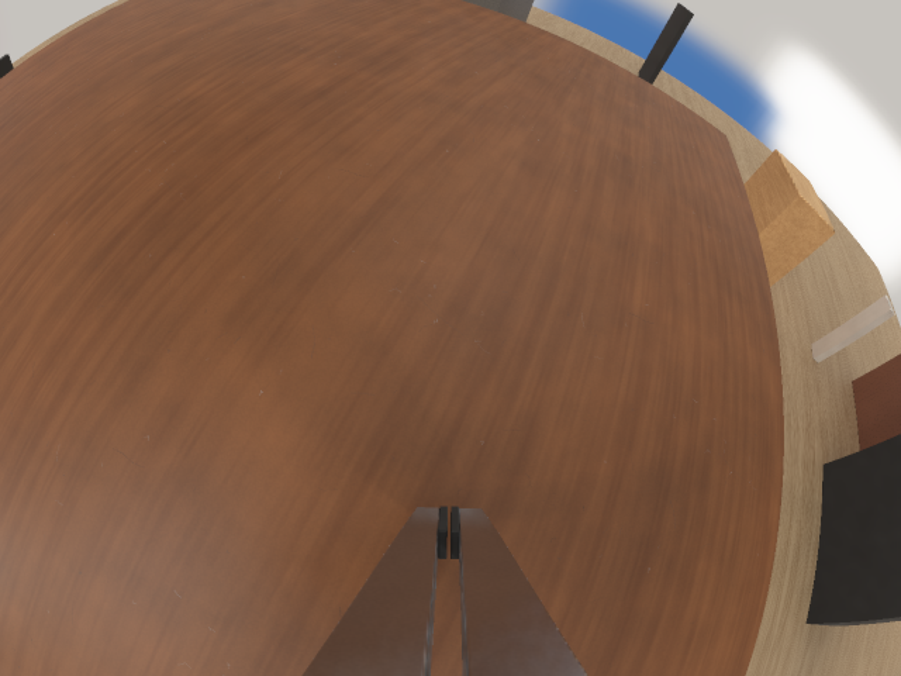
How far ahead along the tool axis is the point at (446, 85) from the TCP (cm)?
13.1 cm
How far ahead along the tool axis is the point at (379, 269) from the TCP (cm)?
4.5 cm
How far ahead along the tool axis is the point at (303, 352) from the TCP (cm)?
2.2 cm
